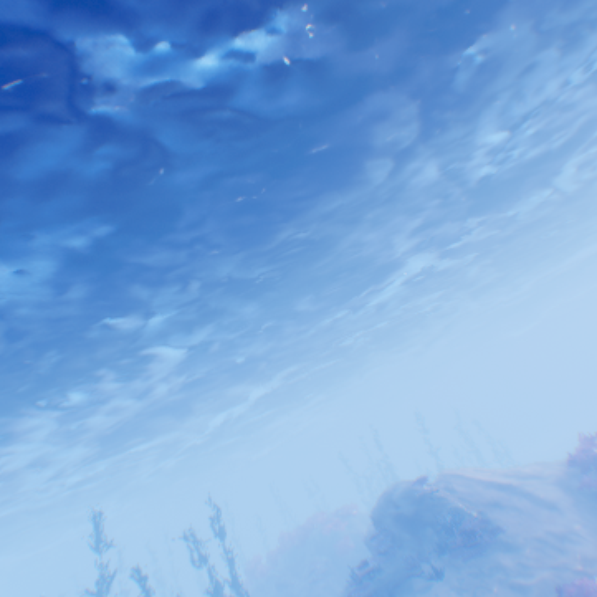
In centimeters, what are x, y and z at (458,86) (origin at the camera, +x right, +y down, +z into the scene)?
(403, -545, 1346)

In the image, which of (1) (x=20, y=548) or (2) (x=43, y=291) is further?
(1) (x=20, y=548)

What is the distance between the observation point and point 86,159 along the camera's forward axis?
9588 millimetres

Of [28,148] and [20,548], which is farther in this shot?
[20,548]

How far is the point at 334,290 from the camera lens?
23943 millimetres

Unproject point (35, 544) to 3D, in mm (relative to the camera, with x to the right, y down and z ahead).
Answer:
(-27699, 25466, 55531)

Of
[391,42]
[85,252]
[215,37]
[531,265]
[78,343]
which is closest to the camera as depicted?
[215,37]

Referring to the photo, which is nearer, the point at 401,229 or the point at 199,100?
the point at 199,100

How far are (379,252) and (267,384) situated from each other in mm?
16344

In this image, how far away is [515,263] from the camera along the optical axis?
36490mm

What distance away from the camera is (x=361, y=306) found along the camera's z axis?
93.7ft

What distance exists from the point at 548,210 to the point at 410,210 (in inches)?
486

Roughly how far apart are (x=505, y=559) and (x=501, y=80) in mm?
13262

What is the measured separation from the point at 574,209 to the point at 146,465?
35061 millimetres

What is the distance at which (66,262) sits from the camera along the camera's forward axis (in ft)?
40.5

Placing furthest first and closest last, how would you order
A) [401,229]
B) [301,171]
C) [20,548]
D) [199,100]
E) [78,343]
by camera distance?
[20,548] → [401,229] → [78,343] → [301,171] → [199,100]

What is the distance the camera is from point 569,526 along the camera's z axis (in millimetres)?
16717

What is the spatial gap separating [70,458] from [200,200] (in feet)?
75.5

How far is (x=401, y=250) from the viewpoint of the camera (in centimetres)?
2315

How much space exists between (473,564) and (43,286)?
14313 millimetres

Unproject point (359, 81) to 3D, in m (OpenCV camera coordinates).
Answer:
(1.30, -4.79, 11.38)

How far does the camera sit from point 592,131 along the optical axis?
20.8 m

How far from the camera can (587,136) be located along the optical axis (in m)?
21.0
